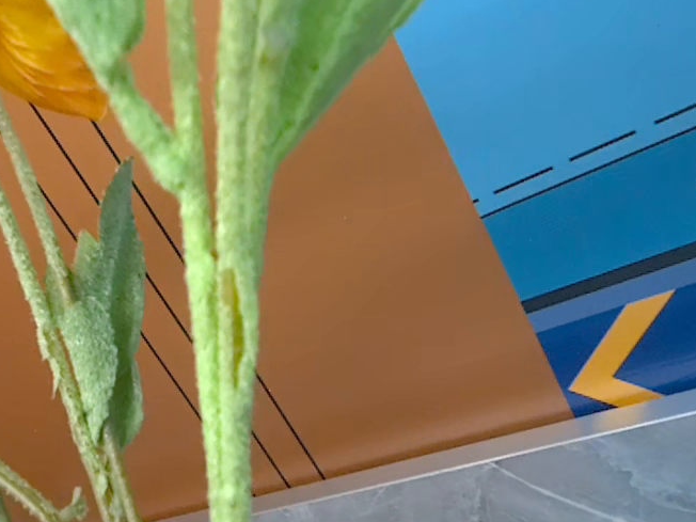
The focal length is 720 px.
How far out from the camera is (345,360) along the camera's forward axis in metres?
0.56

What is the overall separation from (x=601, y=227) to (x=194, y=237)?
0.42 m

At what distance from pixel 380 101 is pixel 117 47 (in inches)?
15.03

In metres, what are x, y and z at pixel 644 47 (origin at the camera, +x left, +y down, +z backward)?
(-0.148, -0.103, -0.435)

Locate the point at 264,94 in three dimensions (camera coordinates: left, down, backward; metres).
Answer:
(0.012, -0.020, -0.093)

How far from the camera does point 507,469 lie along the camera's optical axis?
505 mm

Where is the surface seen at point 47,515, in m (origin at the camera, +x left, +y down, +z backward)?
(0.069, 0.055, -0.151)

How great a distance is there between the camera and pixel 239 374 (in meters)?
0.10

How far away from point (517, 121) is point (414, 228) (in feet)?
0.29

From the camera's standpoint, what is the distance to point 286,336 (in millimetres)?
555

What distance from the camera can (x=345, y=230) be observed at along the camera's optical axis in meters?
0.51

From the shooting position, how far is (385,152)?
477mm

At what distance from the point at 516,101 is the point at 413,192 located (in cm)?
7.7

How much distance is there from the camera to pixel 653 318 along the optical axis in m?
0.51

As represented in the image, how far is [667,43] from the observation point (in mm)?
432

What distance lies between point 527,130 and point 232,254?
392mm

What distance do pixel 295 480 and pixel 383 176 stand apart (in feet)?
0.92

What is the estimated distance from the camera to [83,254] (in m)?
0.16
